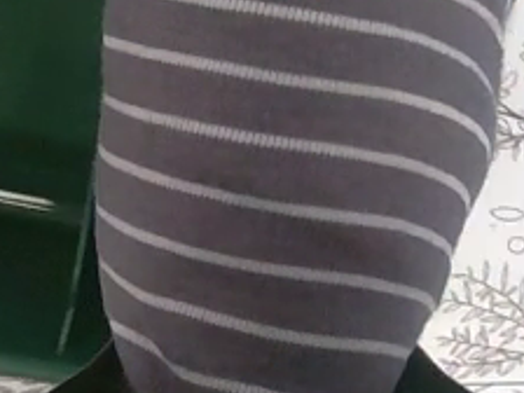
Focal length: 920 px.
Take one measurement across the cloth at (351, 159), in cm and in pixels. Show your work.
Real size ≈ 4.4 cm
Opposite edges: (99, 159), (490, 159)
Size in the image = 490 − 99 = 391 px
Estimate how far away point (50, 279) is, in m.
0.234
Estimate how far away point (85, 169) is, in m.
0.271
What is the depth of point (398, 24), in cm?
9.2
